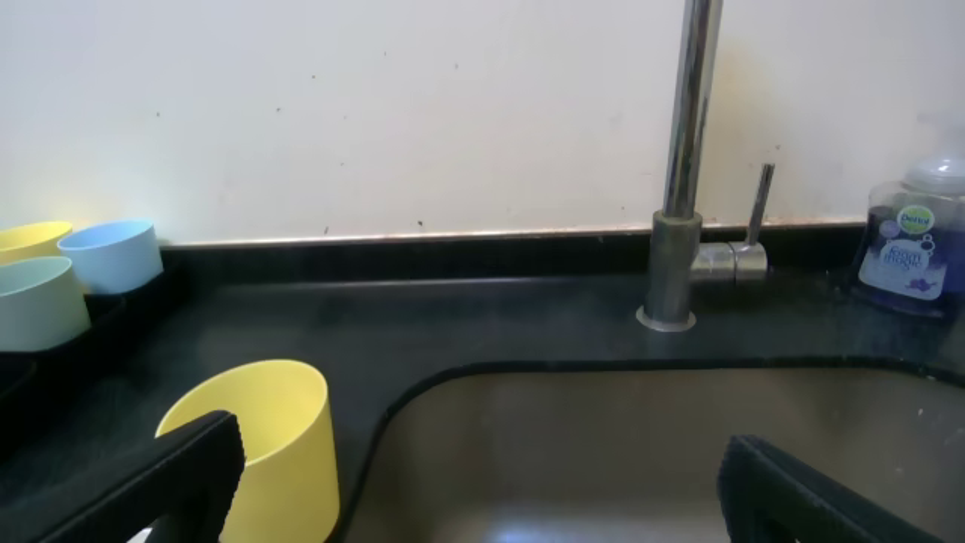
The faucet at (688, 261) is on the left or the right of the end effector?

Right

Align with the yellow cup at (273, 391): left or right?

Left

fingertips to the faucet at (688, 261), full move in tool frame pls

Right 0.159 m; down 0.101 m; forward 0.279 m

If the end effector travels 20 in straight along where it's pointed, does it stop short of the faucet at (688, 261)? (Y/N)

N

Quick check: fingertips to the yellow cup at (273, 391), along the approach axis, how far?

0.127 m

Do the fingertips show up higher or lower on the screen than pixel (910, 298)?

Lower

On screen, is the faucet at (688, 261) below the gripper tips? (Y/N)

N

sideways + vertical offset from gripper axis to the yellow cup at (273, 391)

Left 0.113 m; down 0.105 m

